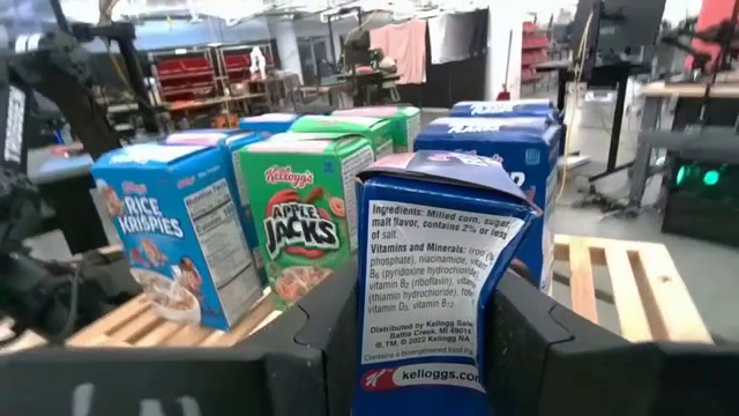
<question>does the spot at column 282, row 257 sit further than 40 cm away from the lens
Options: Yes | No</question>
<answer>No</answer>
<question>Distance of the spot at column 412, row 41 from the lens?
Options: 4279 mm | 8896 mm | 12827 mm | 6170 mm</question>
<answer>4279 mm</answer>
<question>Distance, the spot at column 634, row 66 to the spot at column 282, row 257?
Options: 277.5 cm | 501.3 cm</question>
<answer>277.5 cm</answer>
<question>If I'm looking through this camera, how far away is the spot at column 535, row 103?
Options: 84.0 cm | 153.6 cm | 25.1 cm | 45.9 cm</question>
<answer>25.1 cm</answer>
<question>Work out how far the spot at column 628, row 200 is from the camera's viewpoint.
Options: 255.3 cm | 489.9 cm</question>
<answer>255.3 cm</answer>
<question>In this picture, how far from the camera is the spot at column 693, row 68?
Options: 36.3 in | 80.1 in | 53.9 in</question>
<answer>80.1 in</answer>
